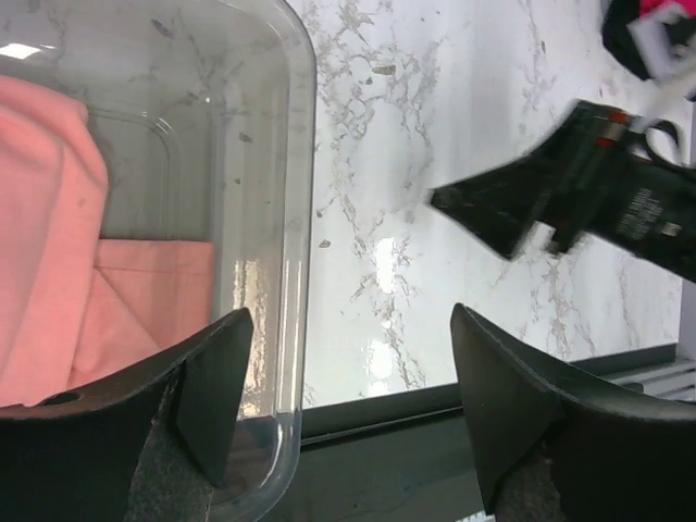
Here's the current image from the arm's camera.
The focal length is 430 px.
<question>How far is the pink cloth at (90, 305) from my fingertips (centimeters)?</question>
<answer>19.2</answer>
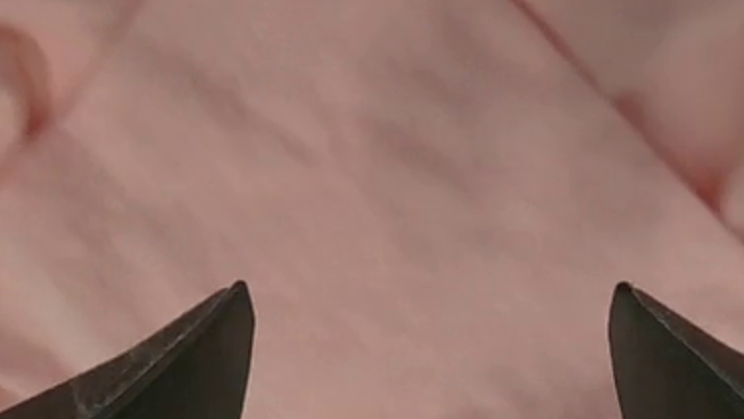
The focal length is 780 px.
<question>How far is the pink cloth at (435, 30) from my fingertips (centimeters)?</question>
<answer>7.0</answer>
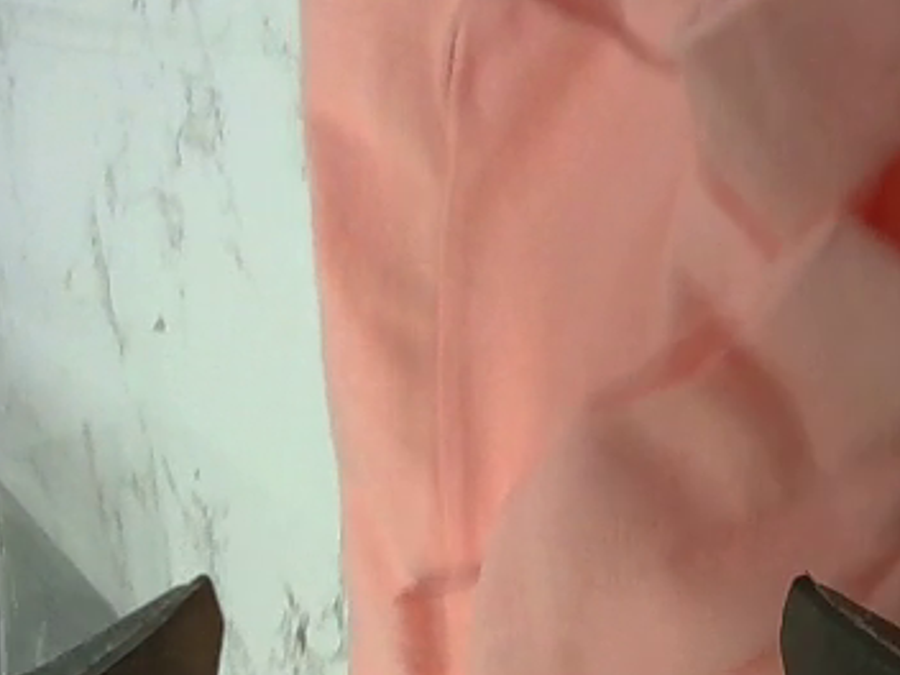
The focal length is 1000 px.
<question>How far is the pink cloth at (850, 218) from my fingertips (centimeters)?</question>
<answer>7.9</answer>
